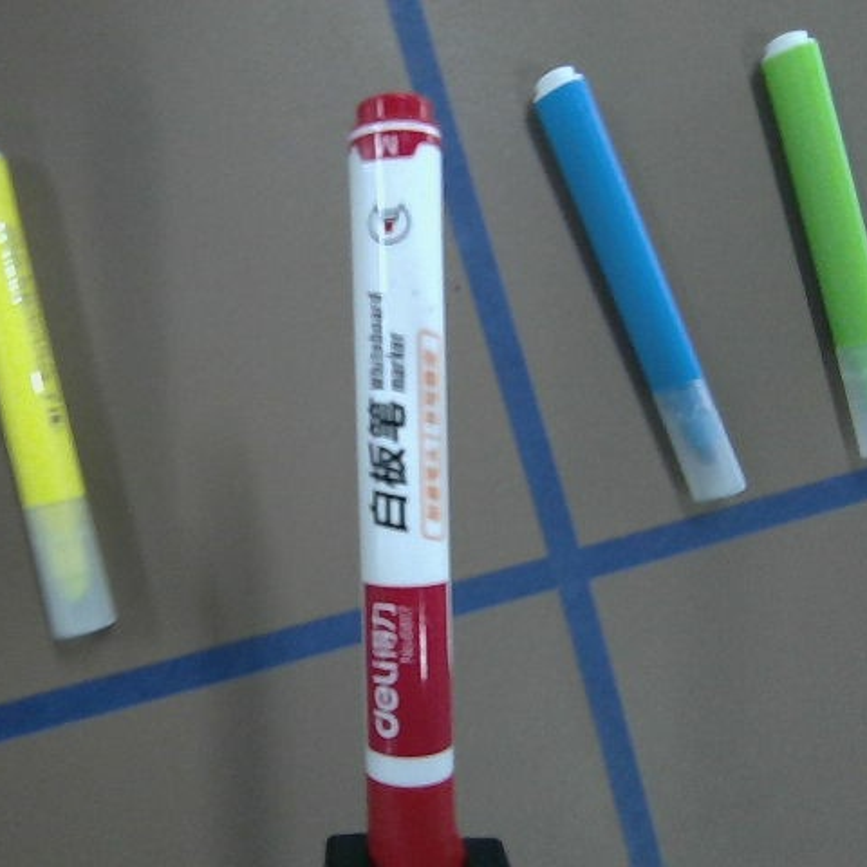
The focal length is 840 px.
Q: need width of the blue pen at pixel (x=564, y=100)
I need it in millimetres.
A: 15
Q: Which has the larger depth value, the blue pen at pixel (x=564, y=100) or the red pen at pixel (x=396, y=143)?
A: blue pen
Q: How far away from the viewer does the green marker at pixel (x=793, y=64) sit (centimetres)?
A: 25.1
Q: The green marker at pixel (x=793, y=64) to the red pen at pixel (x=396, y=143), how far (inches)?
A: 7.5
